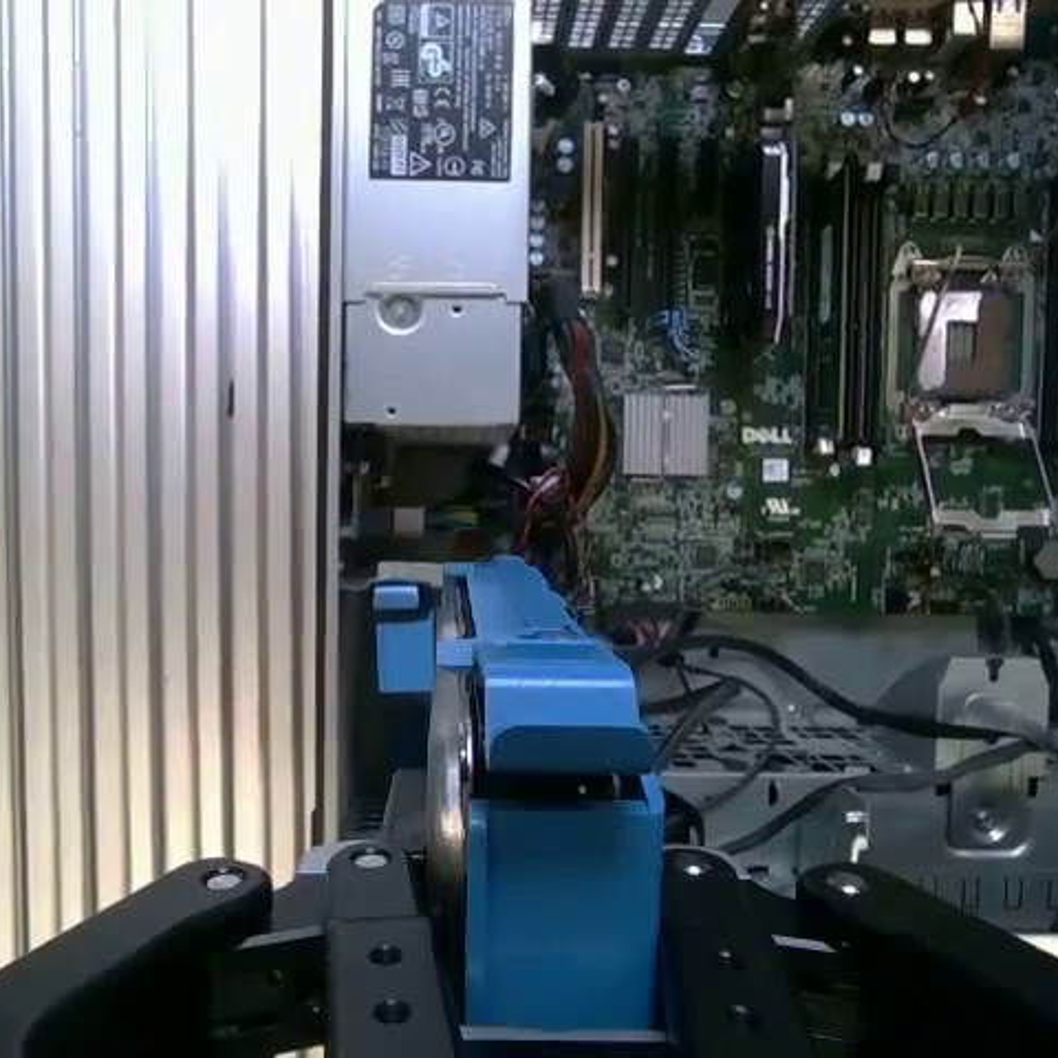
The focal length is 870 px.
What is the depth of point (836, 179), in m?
0.428
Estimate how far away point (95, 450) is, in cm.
47.7
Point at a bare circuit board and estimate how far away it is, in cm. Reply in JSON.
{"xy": [776, 486], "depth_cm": 45.1}
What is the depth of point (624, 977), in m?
0.092
